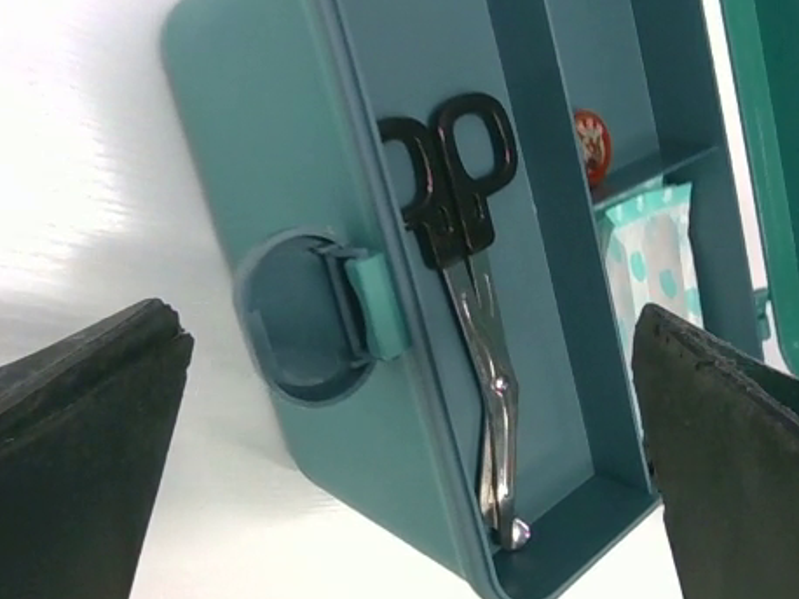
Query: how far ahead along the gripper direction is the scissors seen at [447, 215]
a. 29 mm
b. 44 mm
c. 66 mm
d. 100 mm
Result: c.
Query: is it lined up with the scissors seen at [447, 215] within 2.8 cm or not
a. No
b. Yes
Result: a.
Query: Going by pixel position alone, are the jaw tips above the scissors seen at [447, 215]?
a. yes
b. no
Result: b.
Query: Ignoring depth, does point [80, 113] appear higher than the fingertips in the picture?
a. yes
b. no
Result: a.
